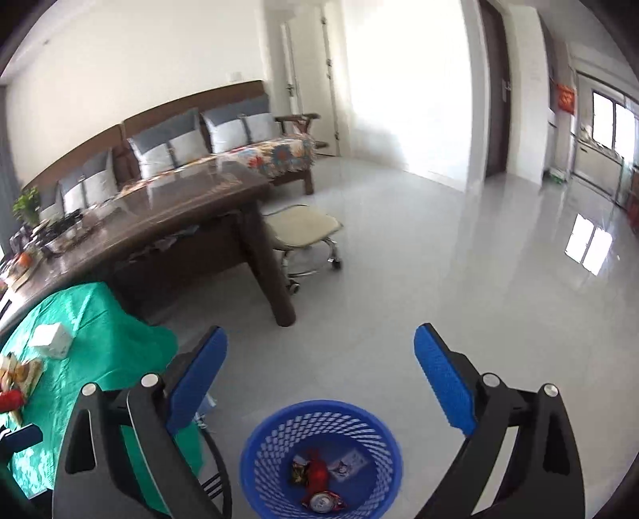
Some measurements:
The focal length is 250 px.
<question>Please report the distance between the lens and pixel (132, 165). In feet, please. Return JSON.</question>
<answer>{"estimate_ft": 4.8}</answer>
<question>Please report the distance between the lens and pixel (380, 174). In feet, please. Return JSON.</question>
<answer>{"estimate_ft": 6.9}</answer>
<question>Please report the distance between the lens and pixel (396, 446). In feet, please. Return JSON.</question>
<answer>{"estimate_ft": 1.0}</answer>
<question>Please report the distance between the lens and pixel (419, 111). In feet, please. Return JSON.</question>
<answer>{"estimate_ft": 5.5}</answer>
<question>Please report the distance between the lens and pixel (340, 59). In feet, please. Return JSON.</question>
<answer>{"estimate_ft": 6.5}</answer>
<question>Please report the distance between the lens and pixel (319, 71). In feet, please. Return JSON.</question>
<answer>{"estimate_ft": 7.5}</answer>
<question>Checking: how far is pixel (340, 59) from pixel (319, 71), in feet? Return JSON.</question>
<answer>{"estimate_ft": 1.3}</answer>
<question>Measure the straight-line distance from pixel (132, 165) to pixel (419, 111). In feet, please. Return JSON.</question>
<answer>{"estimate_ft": 8.0}</answer>
